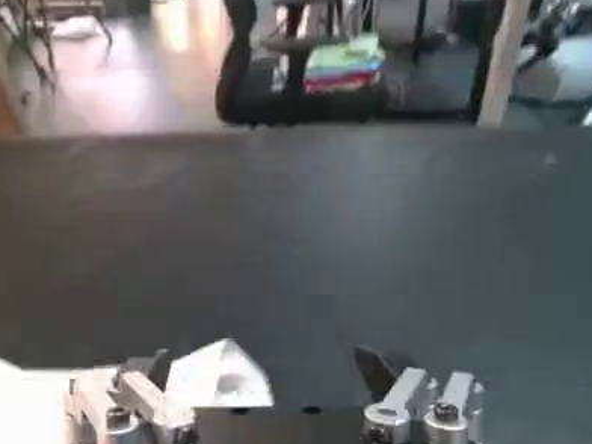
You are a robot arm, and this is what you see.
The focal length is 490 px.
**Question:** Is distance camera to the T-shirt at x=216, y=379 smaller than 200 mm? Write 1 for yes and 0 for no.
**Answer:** 0

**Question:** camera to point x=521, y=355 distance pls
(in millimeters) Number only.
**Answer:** 273

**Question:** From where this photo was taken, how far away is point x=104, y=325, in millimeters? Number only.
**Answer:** 286

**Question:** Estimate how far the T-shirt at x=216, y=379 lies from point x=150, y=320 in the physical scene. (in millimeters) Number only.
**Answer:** 67

